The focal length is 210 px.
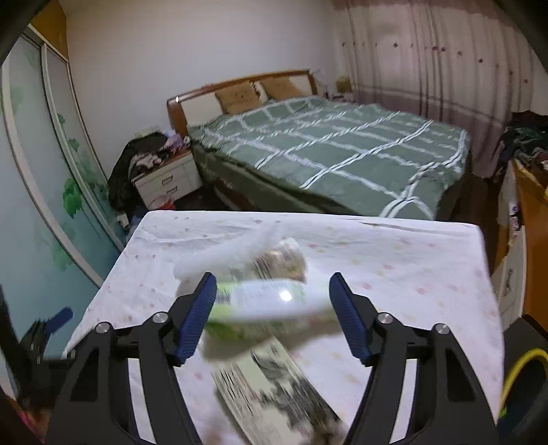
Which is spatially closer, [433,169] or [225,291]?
[225,291]

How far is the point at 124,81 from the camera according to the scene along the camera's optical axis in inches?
51.30

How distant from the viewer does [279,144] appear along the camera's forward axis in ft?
3.871

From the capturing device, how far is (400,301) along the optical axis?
20.1 cm

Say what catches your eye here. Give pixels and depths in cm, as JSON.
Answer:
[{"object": "green-labelled bottle", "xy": [267, 305], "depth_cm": 18.4}]

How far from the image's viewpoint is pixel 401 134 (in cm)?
110.2

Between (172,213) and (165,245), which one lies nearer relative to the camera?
(165,245)

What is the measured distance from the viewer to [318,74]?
7.932 feet

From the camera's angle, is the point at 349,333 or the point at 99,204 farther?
the point at 99,204

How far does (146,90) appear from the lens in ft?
4.882

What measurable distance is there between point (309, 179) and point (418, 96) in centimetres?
244.2

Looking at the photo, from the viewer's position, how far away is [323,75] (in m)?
2.470

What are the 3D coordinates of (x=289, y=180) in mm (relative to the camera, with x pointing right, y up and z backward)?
(71, 177, -853)

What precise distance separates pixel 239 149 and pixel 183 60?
4.728ft

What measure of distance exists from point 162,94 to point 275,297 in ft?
7.394

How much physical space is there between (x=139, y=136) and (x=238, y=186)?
1334mm

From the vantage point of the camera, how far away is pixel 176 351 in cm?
5.9

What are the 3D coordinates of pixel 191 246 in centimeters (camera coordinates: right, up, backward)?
(-13.3, -3.7, -32.9)
